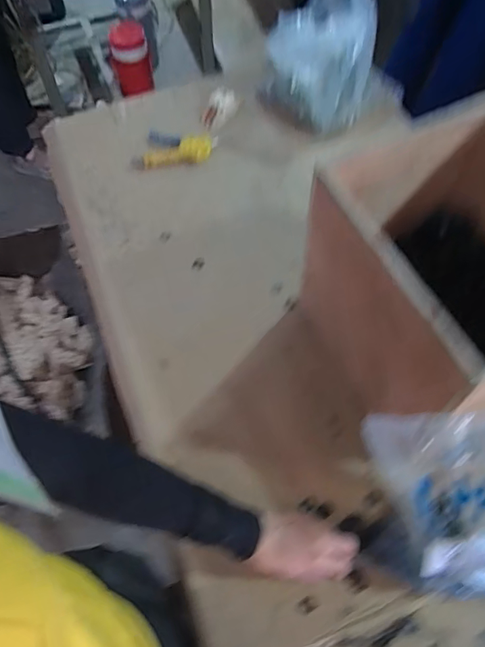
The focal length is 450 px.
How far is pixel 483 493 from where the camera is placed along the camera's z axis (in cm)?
45.6

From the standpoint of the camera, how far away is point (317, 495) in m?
0.577

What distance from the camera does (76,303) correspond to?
174.1cm

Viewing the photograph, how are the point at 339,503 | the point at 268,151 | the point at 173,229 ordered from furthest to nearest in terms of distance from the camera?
the point at 268,151, the point at 173,229, the point at 339,503

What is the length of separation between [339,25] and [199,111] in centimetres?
28.4

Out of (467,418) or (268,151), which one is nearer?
(467,418)

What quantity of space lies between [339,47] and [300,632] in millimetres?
966

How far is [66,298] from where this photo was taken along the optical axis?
177.2 cm

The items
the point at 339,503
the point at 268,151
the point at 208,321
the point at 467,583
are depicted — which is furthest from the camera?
the point at 268,151

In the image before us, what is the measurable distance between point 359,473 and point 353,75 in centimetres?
73.4

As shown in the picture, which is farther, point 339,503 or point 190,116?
point 190,116

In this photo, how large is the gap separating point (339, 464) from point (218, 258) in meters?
0.413

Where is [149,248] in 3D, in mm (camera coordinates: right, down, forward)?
(-159, -104, 865)

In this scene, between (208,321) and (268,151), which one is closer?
(208,321)

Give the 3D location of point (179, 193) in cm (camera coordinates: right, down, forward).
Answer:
(-10.9, -20.2, 91.8)

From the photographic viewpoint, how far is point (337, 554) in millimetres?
475

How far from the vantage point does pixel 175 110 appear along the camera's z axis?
3.443 ft

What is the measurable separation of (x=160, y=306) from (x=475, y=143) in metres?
0.498

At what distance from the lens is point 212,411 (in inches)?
26.12

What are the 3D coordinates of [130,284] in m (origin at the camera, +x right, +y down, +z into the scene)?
(-0.190, -0.044, 0.837)

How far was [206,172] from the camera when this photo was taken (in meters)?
0.974

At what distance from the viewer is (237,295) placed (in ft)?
2.617

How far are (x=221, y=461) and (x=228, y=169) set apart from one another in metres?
0.585
